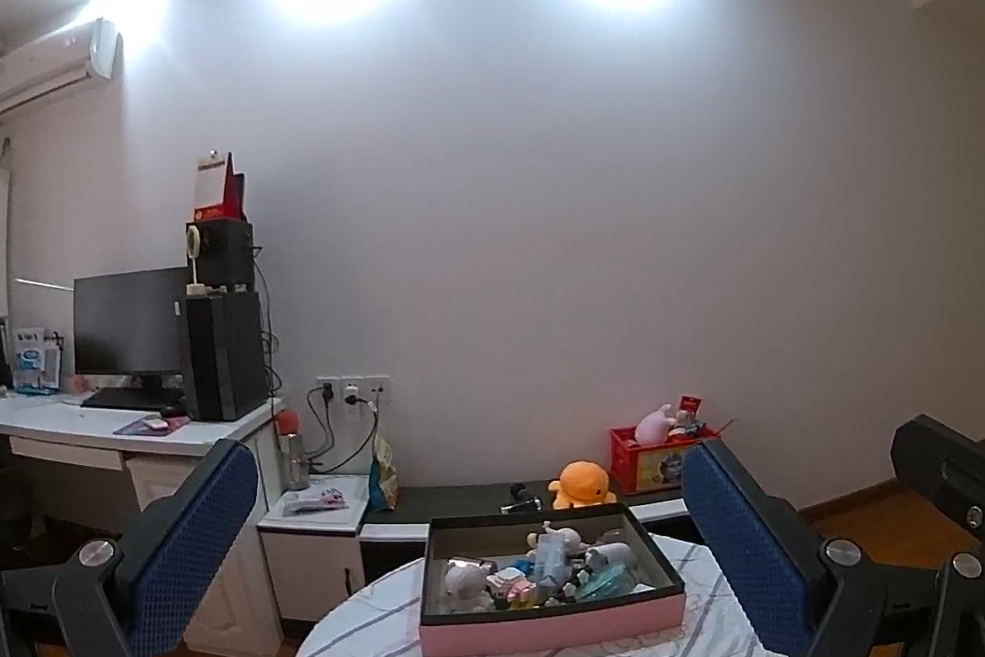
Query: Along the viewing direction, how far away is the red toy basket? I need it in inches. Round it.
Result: Approximately 57in.
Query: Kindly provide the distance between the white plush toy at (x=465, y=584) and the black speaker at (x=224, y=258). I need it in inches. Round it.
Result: ~48in
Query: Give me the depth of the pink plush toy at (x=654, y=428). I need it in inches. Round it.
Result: I'd say 59in.
